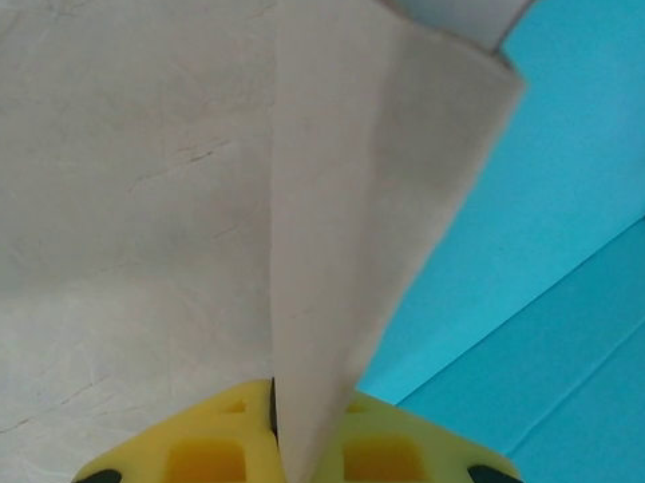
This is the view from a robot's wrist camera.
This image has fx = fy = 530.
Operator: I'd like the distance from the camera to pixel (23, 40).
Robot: 16.5 cm
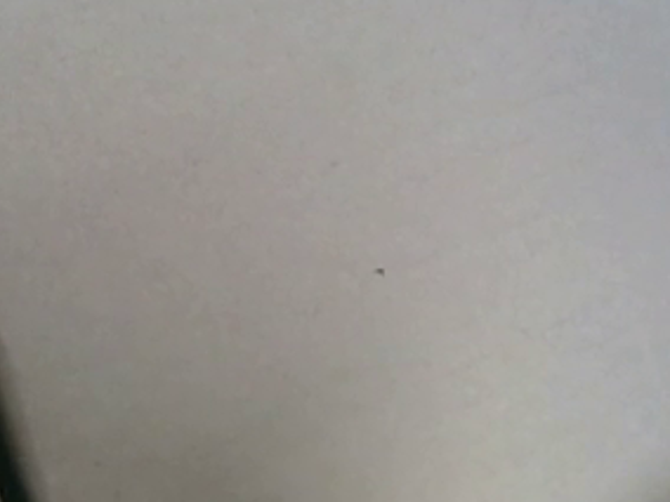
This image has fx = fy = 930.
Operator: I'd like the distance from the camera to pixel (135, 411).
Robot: 8.9 cm
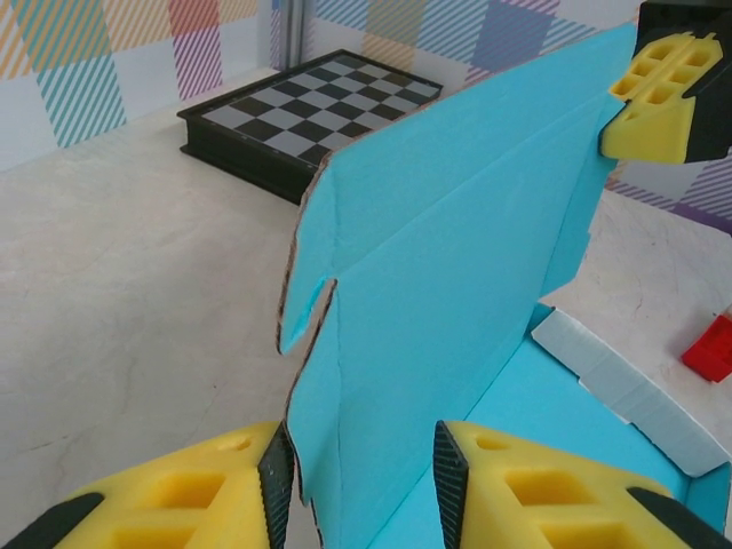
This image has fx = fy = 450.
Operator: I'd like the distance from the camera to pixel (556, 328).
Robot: 31.6 cm
